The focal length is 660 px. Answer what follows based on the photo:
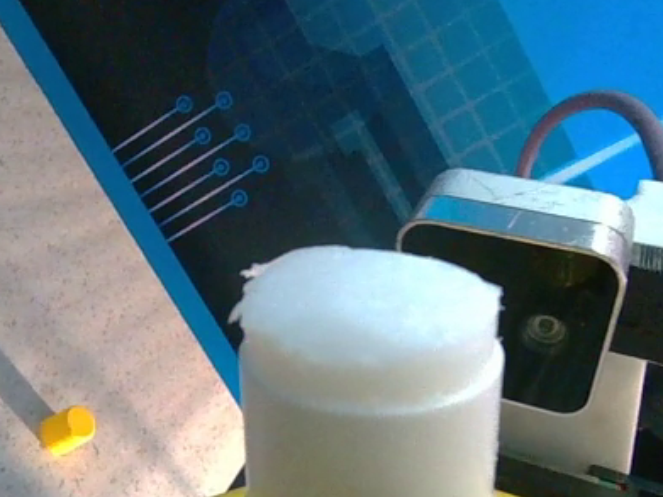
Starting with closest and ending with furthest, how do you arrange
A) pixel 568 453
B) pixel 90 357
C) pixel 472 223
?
pixel 472 223, pixel 568 453, pixel 90 357

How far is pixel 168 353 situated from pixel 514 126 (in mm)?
390

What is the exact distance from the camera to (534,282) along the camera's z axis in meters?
0.120

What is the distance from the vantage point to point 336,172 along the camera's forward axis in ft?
2.223

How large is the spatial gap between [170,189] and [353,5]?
0.268m

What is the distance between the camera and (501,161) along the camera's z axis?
0.641 metres

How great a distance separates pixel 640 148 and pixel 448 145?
17.9 centimetres

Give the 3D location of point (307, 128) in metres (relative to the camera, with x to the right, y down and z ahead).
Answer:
(-0.023, -0.121, 0.675)

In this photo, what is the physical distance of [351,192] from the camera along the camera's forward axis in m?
0.679

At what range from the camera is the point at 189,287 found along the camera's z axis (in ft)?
2.398

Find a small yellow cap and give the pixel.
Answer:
(66, 428)

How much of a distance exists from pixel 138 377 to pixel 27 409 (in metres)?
0.123

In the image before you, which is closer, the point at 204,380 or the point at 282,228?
the point at 204,380

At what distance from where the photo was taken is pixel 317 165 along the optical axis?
2.232 feet

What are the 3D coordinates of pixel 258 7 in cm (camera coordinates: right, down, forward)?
(-7.1, -23.5, 66.0)

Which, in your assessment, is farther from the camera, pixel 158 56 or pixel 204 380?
pixel 158 56

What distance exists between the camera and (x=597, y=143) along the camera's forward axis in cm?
61.8

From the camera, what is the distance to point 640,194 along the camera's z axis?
0.143 metres
